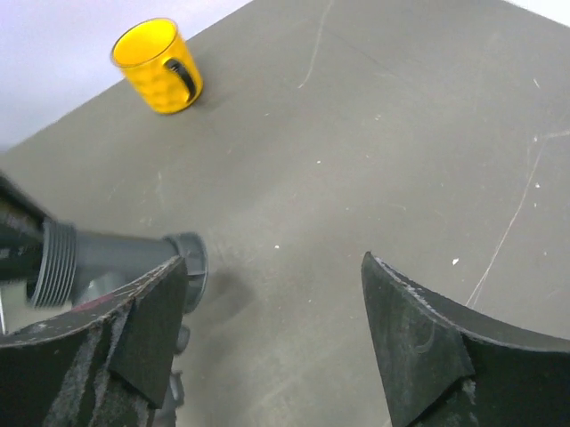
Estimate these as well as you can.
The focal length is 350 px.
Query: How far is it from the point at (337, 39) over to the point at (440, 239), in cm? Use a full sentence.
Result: As the crow flies, the point at (337, 39) to the point at (440, 239) is 31.8 centimeters.
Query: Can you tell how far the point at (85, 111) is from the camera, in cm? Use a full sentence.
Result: The z-distance from the camera to the point at (85, 111) is 53.2 centimeters.
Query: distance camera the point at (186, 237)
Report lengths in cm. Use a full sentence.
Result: The camera sees the point at (186, 237) at a depth of 27.8 centimeters.
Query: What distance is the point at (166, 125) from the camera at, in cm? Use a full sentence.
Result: The depth of the point at (166, 125) is 46.9 centimeters.
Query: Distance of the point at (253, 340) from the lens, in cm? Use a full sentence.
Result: The point at (253, 340) lies at roughly 30.4 centimeters from the camera.
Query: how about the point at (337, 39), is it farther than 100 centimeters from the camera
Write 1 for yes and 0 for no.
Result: 0
